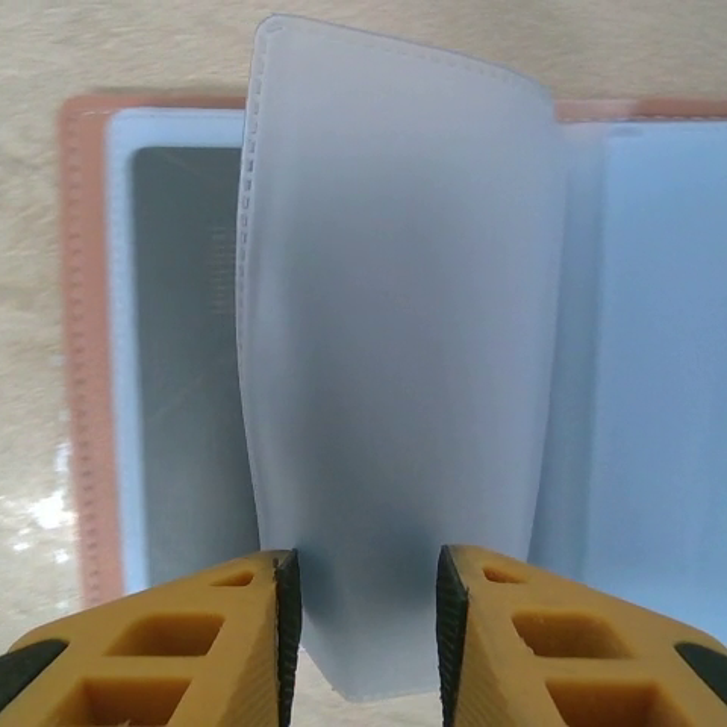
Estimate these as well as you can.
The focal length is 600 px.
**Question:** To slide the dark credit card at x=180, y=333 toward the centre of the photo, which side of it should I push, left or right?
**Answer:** left

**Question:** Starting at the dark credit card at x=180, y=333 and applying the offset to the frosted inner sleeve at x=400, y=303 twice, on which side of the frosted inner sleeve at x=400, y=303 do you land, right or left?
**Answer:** right

